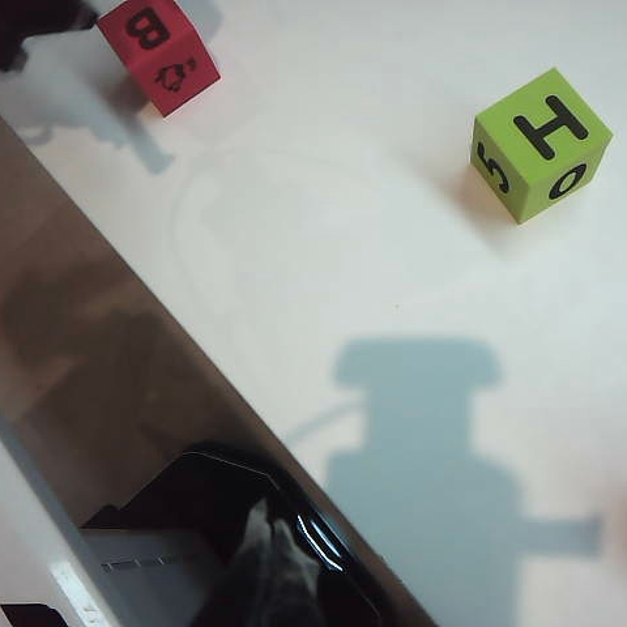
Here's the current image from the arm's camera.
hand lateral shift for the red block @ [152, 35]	left: 11 centimeters
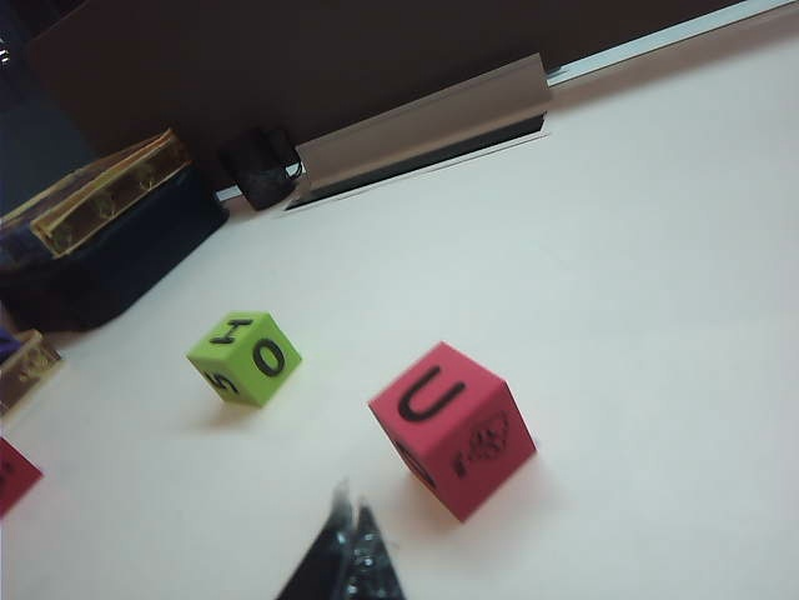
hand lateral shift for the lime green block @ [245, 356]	left: 11 centimeters
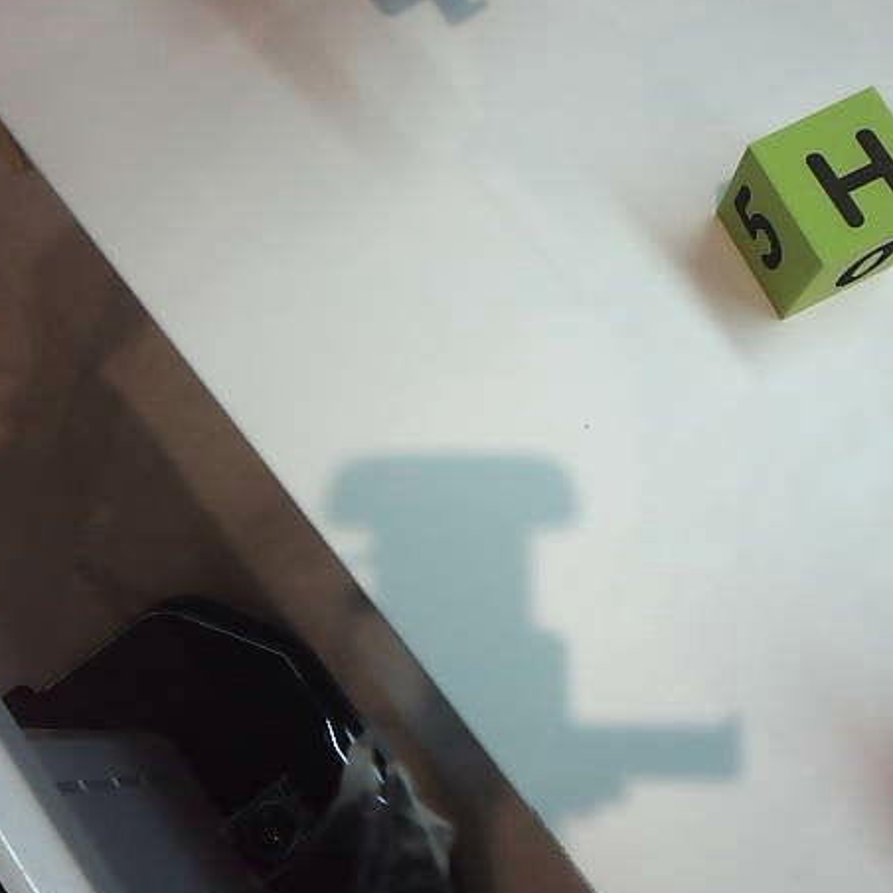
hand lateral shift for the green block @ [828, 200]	right: 13 centimeters
